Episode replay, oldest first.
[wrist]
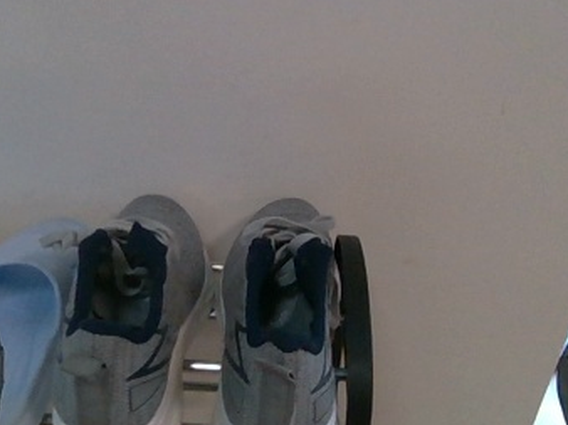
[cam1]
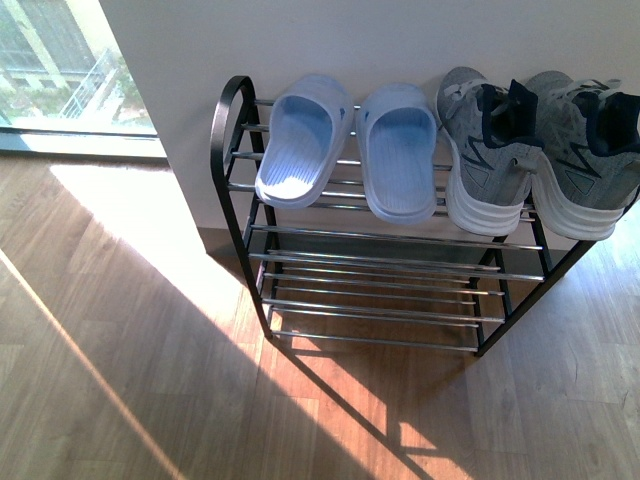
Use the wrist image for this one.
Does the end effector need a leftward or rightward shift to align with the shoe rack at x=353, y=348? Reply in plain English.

To reach the shoe rack at x=353, y=348, the hand has to go right.

